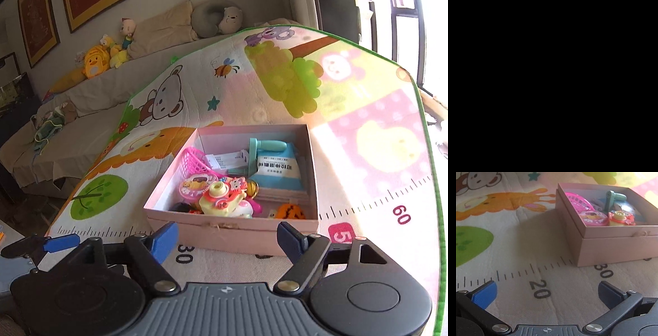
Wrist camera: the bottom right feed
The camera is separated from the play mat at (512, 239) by 27.6 centimeters.
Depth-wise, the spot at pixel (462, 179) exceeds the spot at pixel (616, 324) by 49.6 centimeters.
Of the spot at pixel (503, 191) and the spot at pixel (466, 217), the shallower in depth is the spot at pixel (466, 217).
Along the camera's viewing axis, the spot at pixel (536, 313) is 17.5 centimeters out.
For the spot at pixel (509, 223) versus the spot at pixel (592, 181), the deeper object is the spot at pixel (592, 181).
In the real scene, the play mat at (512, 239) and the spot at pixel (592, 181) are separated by 36.1 centimeters, point to point.
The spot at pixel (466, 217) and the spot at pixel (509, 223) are 11.6 centimeters apart.
